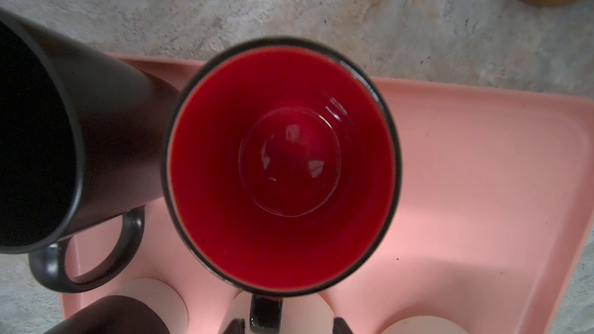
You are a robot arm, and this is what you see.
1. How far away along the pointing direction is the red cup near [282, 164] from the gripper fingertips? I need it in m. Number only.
0.081
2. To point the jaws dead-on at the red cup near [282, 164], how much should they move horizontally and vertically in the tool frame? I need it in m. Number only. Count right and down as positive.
[+0.001, -0.040]
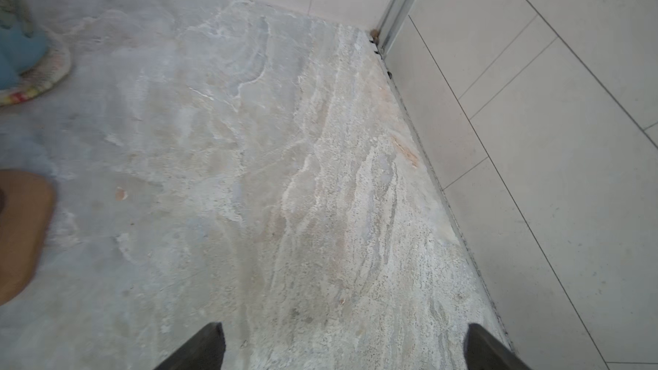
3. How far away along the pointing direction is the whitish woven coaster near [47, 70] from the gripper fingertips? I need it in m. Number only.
0.181
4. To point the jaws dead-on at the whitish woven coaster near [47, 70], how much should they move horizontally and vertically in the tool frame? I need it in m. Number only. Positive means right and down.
[-0.249, -0.084]
